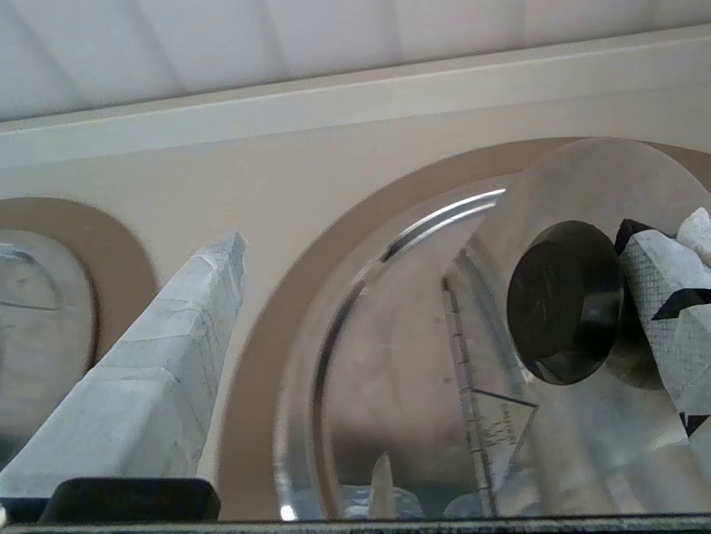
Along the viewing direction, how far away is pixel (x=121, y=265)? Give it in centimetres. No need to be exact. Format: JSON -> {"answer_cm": 27}
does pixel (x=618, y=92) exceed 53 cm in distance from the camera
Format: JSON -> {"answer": false}
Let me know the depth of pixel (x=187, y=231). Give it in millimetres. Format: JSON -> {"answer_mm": 275}
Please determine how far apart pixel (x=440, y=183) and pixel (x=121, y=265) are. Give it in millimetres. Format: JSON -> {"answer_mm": 180}
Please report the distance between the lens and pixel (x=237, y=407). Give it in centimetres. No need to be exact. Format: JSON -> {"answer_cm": 20}
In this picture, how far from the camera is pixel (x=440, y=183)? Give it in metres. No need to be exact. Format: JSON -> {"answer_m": 0.24}
